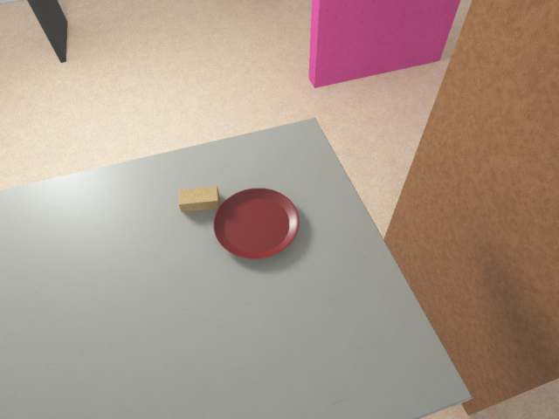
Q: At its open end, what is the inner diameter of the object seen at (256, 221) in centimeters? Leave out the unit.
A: 14.4
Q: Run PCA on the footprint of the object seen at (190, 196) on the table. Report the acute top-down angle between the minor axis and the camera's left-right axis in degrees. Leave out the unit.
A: 86
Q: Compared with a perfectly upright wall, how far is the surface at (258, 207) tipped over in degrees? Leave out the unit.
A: 90
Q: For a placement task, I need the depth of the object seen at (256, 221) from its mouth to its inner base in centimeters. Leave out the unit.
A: 1.0
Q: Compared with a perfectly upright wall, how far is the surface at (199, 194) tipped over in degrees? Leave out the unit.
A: 90
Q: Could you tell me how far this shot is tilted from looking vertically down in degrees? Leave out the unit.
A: 36
